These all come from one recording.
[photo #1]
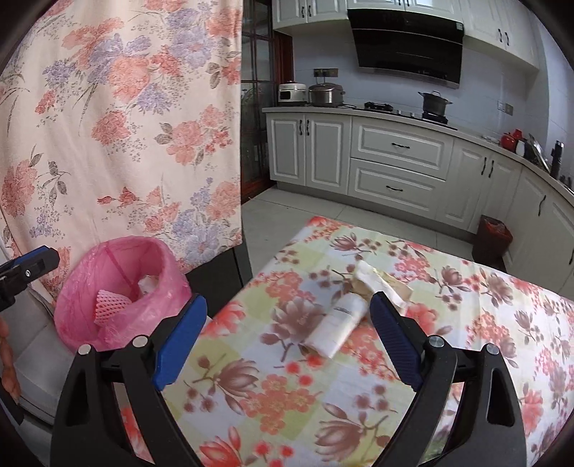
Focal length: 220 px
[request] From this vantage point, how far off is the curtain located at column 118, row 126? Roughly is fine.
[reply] 298 millimeters
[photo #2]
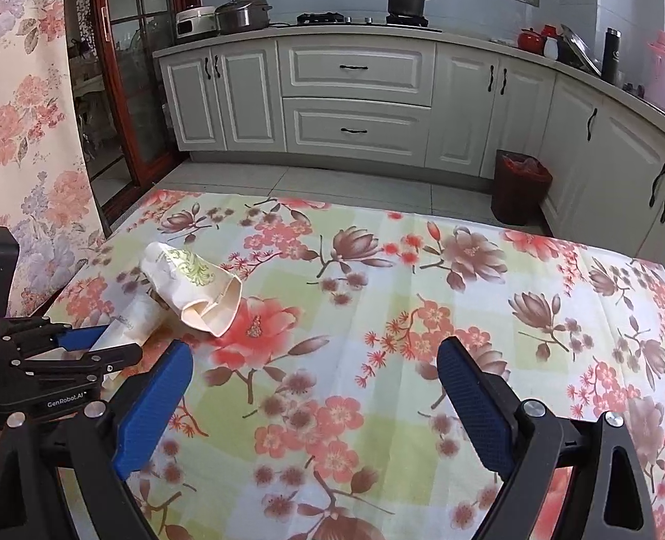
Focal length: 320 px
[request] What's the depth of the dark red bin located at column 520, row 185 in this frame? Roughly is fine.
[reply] 1186 millimeters
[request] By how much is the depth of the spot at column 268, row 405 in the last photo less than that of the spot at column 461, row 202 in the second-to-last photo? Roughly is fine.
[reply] 1005 millimeters
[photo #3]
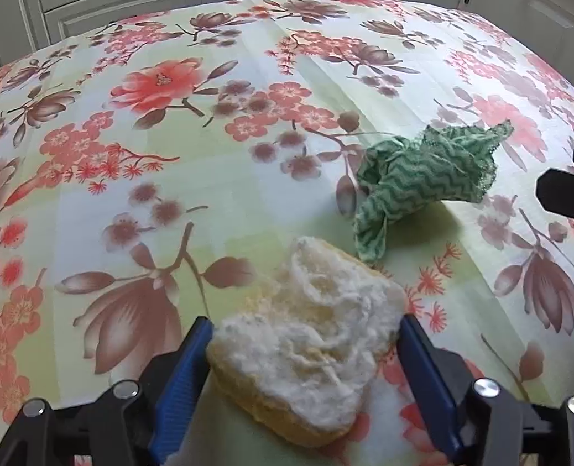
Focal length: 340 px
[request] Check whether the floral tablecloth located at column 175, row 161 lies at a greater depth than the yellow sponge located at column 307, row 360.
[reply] Yes
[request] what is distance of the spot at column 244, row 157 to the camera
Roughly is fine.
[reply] 187 millimeters
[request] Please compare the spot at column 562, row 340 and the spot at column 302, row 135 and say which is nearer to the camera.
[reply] The spot at column 562, row 340
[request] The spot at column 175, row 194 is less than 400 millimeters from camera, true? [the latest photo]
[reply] Yes
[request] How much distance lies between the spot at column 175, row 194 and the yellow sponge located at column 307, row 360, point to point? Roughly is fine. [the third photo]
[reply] 114 millimeters
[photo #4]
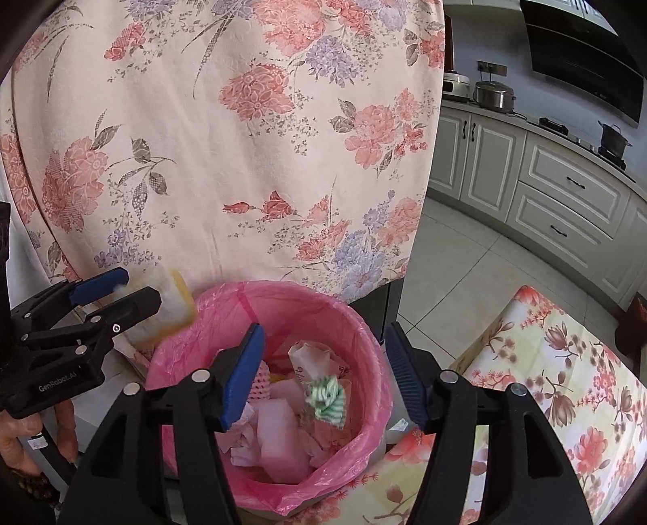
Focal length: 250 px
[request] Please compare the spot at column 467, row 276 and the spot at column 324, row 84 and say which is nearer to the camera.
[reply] The spot at column 324, row 84
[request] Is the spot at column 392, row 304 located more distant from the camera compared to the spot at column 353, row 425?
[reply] Yes
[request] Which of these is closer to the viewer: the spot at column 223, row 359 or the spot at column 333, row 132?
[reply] The spot at column 223, row 359
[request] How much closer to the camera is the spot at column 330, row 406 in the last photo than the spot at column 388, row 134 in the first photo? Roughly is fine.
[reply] 1074 millimeters
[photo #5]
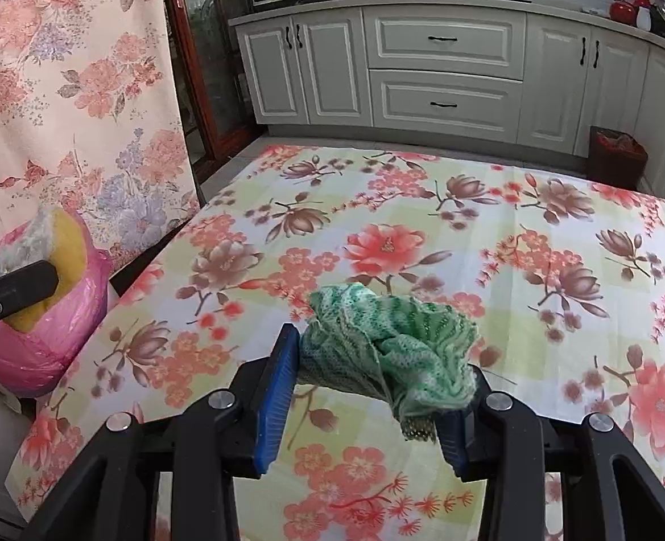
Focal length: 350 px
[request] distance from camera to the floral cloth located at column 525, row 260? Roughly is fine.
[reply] 293 millimeters
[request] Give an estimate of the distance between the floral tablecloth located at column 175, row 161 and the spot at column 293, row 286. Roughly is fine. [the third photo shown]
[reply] 114 millimeters
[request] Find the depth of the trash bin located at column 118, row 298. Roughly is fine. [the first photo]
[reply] 314 millimeters
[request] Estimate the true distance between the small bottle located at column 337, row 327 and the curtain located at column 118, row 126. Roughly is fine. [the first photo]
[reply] 514 millimeters
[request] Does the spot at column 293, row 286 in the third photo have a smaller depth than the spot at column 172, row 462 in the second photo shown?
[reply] Yes
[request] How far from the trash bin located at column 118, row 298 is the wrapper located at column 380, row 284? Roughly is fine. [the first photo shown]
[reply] 445 millimeters
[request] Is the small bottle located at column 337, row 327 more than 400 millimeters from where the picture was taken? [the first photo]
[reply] No
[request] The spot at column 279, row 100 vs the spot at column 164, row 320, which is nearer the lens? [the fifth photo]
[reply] The spot at column 164, row 320
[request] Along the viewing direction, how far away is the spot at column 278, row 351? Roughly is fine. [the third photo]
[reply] 96 millimeters
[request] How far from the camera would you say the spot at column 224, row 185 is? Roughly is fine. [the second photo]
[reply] 1626 millimeters
